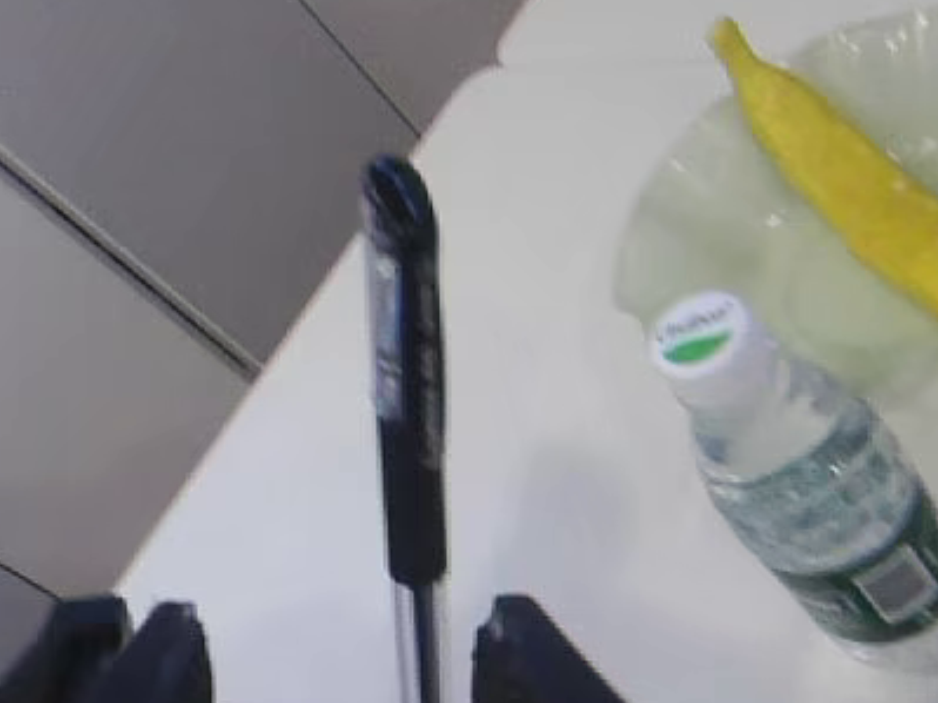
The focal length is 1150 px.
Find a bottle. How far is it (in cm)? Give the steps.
Pixel: (812, 480)
Opposite edges: (745, 541), (889, 431)
Size in pixels = √((889 − 745)² + (541 − 431)²) = 181 px
Actual size ≈ 5.8 cm
Depth = focal length × actual size / size in pixels = 1150 × 5.8 / 181 = 36.9 cm
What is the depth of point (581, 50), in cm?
82.8
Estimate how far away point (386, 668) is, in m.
0.612
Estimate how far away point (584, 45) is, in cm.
82.9
